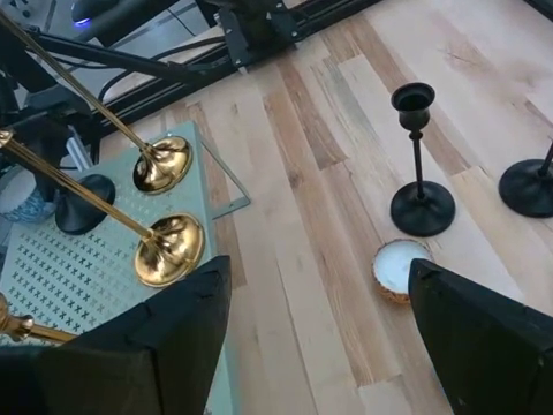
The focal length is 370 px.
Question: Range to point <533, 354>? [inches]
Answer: Estimated at 2.3 in.

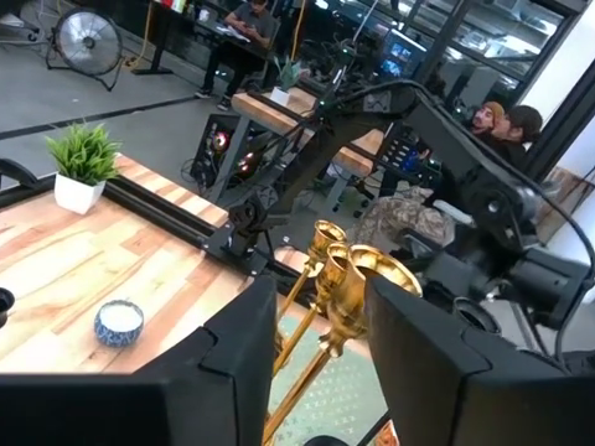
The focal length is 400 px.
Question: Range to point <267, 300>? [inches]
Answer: Estimated at 3.4 in.

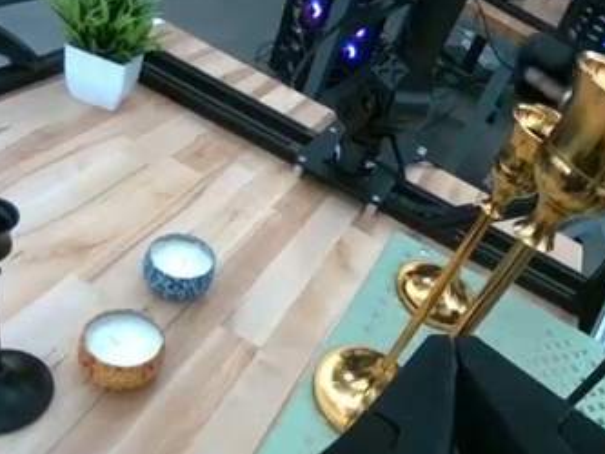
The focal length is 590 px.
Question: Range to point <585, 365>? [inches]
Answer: Estimated at 17.4 in.

